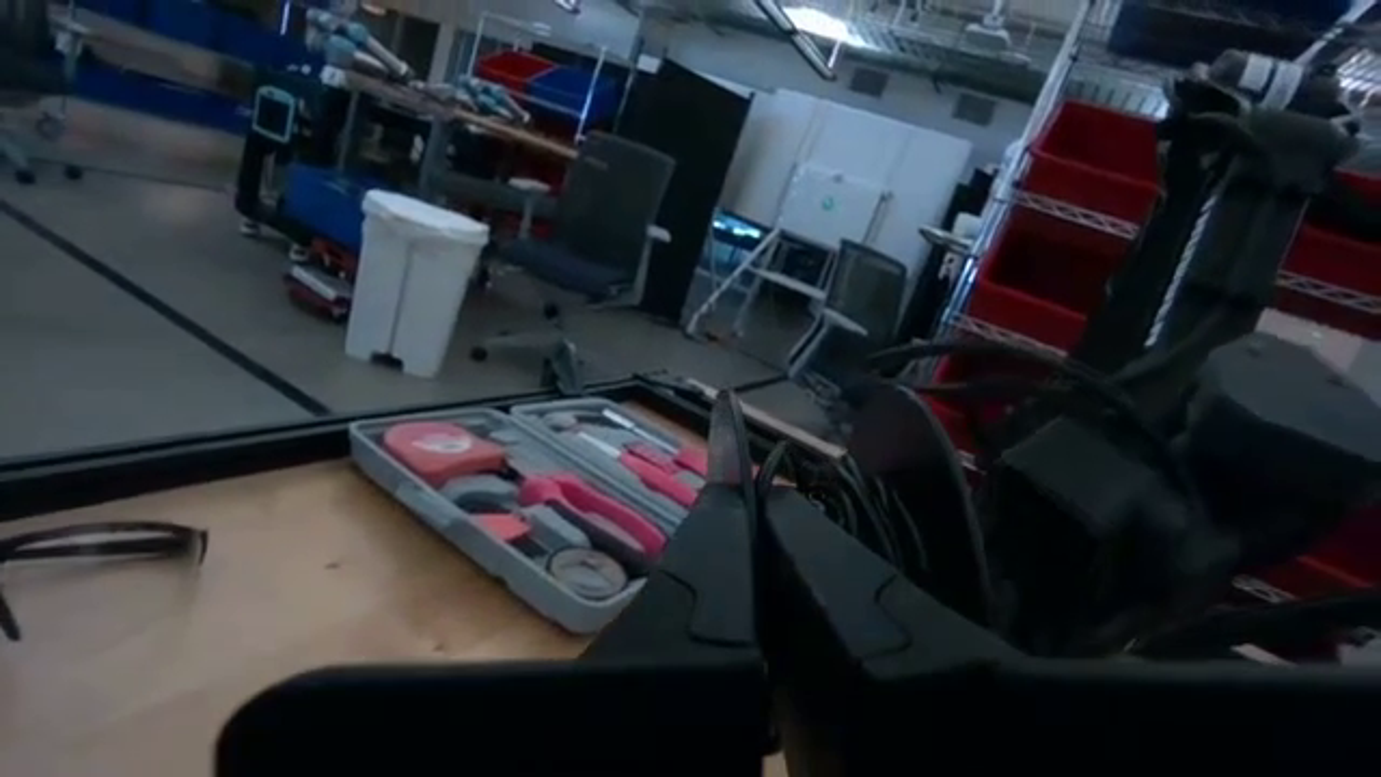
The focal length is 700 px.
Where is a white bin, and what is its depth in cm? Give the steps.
Position in the image: (424, 244)
Opposite edges: (359, 270), (459, 303)
Span in pixels = √((459 − 359)² + (303 − 270)²) = 105 px
Real span ≈ 37.2 cm
Distance from the camera = focal length × real span ÷ span in pixels = 700 × 37.2 ÷ 105 = 248.0 cm
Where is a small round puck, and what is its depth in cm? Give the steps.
Position in the image: (583, 568)
Opposite edges: (553, 574), (626, 574)
Span in pixels = 626 − 553 = 73 px
Real span ≈ 3.8 cm
Distance from the camera = focal length × real span ÷ span in pixels = 700 × 3.8 ÷ 73 = 36.4 cm
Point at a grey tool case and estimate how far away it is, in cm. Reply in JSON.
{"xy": [583, 614], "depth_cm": 32.8}
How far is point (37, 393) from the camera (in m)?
1.718
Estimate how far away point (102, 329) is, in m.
2.155
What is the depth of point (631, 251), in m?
3.203
